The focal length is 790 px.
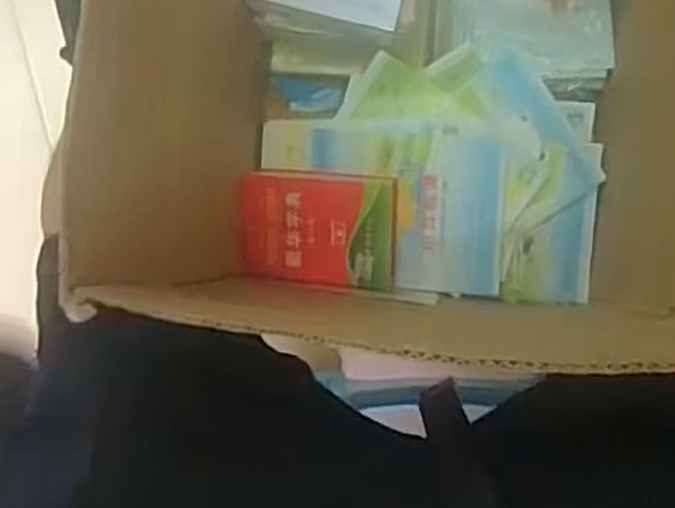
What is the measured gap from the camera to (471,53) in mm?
700

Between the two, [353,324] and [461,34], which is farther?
[461,34]

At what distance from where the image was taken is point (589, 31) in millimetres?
698

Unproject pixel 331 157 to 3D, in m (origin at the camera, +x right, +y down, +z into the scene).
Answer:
(-0.005, -0.089, 0.722)

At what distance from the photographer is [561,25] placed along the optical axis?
0.702 metres

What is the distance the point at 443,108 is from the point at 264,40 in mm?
176

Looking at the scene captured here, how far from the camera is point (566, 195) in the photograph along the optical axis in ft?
2.337

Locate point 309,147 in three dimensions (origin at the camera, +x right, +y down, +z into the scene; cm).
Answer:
(-2.5, -10.0, 73.0)

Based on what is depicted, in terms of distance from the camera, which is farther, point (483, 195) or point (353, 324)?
point (483, 195)

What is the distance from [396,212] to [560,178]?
151mm

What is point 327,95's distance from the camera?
74.5 centimetres

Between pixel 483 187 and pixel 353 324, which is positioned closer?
pixel 353 324

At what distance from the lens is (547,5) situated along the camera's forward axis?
70.7 centimetres

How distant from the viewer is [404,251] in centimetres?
72.1

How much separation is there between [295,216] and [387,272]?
0.320ft

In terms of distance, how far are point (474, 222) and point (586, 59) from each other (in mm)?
178

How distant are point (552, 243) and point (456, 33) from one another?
0.212 metres

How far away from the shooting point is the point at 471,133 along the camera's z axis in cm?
70.2

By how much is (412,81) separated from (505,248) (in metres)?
0.175

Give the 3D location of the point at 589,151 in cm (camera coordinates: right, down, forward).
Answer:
(23.0, -9.4, 70.9)

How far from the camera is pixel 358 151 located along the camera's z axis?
2.347 feet
